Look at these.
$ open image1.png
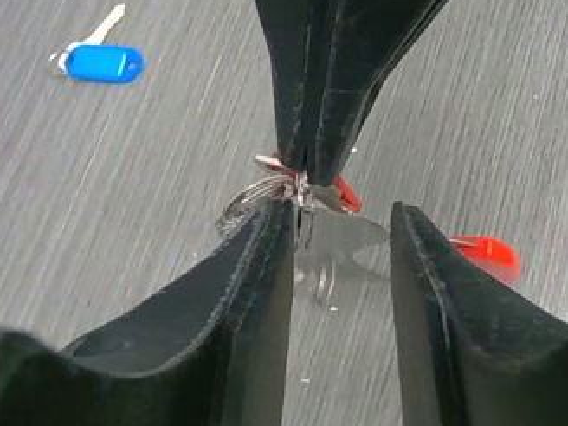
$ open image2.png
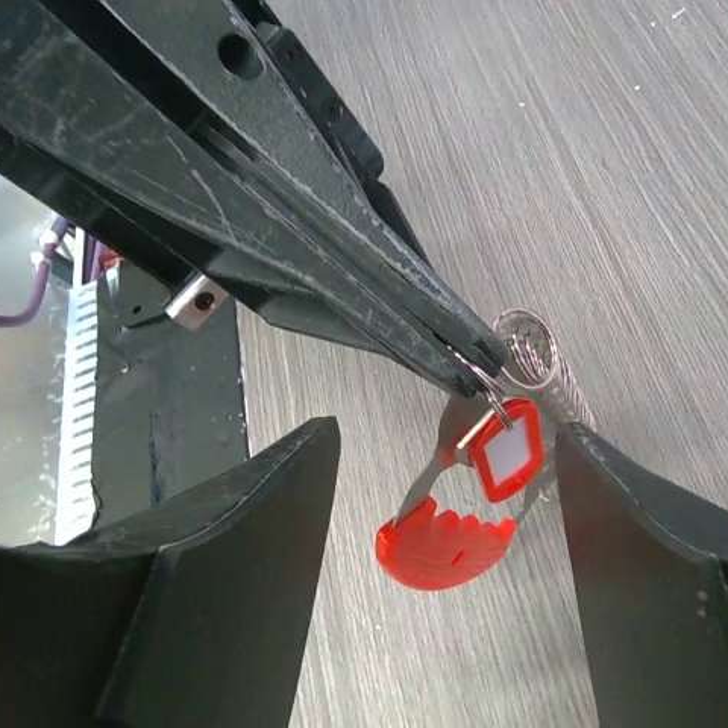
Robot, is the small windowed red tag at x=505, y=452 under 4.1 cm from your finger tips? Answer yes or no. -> Yes
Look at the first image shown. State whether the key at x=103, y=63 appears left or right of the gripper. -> Left
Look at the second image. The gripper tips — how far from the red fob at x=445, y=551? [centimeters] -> 5.9 cm
